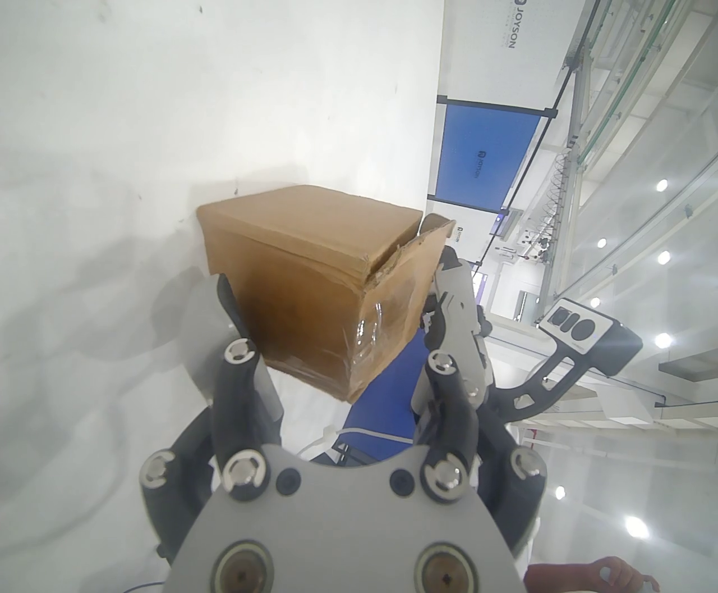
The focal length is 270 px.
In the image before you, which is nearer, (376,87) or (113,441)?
(113,441)

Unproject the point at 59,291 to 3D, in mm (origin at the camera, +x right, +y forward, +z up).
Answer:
(-91, 79, 2)

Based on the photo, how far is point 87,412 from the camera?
9.7 cm

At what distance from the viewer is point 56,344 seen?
0.082 meters

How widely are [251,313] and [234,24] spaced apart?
0.119m

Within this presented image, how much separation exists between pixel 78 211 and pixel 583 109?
659.6 cm

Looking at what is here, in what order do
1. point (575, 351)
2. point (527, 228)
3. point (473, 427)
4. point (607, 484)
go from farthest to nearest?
point (527, 228), point (607, 484), point (575, 351), point (473, 427)

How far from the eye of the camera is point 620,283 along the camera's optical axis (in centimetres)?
460.8

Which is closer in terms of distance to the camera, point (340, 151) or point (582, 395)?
point (340, 151)

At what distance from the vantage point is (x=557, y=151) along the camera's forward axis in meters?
4.800

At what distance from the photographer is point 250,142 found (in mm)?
129

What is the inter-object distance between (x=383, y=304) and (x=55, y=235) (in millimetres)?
109

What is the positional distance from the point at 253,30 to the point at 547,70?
10.625 feet

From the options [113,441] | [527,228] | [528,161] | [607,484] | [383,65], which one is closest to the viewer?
[113,441]

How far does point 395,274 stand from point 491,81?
3.335 meters

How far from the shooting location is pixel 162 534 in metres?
0.059

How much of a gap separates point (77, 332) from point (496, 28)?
3.253 metres

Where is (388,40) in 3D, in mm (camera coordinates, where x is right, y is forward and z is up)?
(34, 217, 218)

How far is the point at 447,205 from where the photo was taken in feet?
13.114

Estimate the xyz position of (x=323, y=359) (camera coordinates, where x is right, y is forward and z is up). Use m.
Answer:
(-0.011, 0.115, -0.027)

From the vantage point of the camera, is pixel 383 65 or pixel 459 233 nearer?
pixel 383 65

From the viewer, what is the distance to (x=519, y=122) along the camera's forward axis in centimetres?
260.2

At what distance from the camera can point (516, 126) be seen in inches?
104.21
